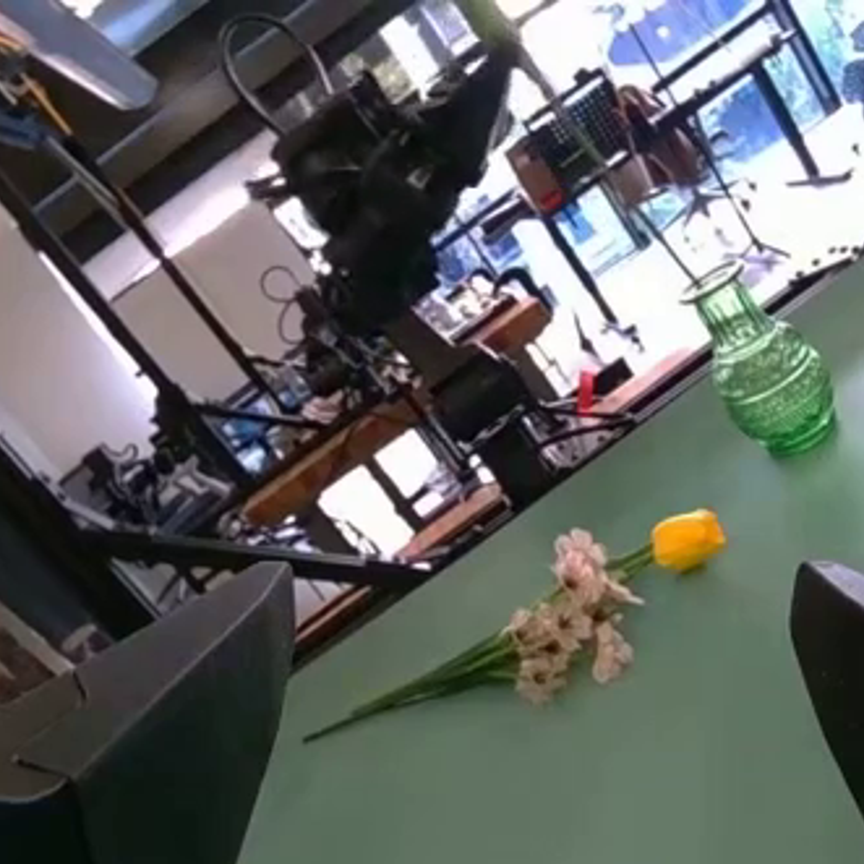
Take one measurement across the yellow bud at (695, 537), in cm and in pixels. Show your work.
Physical size ≈ 4.4 cm
Edge pixels: (654, 552), (721, 529)
Size in the image = √((721 − 654)² + (552 − 529)²) = 71 px
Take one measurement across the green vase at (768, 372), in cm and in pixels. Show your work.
Physical size ≈ 13.5 cm
Edge pixels: (717, 269), (806, 447)
Size in the image = √((806 − 717)² + (447 − 269)²) = 199 px
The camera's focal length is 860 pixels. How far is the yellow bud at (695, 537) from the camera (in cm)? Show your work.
Distance = focal length × physical size / size in the image = 860 × 4.4 / 71 = 53.3 cm
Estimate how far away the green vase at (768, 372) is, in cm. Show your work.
Distance = focal length × physical size / size in the image = 860 × 13.5 / 199 = 58.3 cm
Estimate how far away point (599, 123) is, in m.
4.089
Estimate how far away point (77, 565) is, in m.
0.732
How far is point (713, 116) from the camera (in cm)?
411.0
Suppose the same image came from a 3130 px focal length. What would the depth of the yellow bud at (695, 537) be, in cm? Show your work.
Distance = focal length × physical size / size in the image = 3130 × 4.4 / 71 = 194.0 cm
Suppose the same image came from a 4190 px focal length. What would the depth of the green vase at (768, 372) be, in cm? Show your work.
Distance = focal length × physical size / size in the image = 4190 × 13.5 / 199 = 284.2 cm
